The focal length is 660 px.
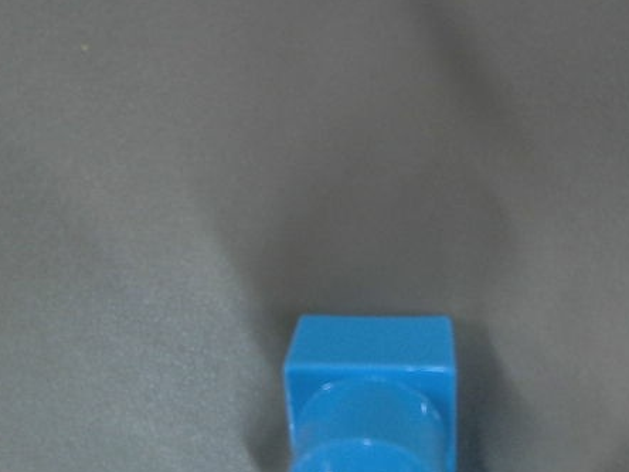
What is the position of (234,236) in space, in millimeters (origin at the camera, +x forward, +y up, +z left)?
(136, 0, 16)

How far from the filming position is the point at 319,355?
12.3 cm

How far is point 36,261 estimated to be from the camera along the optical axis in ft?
0.477

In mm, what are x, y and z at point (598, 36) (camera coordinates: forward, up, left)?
(110, 35, -49)

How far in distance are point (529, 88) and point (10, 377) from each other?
0.132 m

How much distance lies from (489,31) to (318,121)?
0.035 meters

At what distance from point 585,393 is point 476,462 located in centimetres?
3.0

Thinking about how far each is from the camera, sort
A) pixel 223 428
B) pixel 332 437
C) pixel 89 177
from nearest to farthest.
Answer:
1. pixel 332 437
2. pixel 89 177
3. pixel 223 428

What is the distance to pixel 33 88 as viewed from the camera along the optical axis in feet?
0.425

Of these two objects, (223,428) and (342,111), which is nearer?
(342,111)

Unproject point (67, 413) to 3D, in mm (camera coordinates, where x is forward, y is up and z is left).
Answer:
(161, -42, 58)

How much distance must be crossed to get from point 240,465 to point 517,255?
83 millimetres

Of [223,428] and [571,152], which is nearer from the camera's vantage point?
[571,152]

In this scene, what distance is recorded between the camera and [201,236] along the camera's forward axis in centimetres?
13.7

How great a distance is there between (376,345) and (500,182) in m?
0.039

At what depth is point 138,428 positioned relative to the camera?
160 millimetres

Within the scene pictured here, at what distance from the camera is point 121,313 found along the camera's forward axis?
0.484 feet

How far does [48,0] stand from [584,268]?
0.113 meters

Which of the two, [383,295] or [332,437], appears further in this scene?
[383,295]

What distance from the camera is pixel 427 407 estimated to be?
11.8cm

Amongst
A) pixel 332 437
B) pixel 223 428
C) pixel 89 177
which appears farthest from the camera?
pixel 223 428

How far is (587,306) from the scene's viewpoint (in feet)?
0.428

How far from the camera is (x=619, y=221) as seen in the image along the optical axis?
12.3 cm
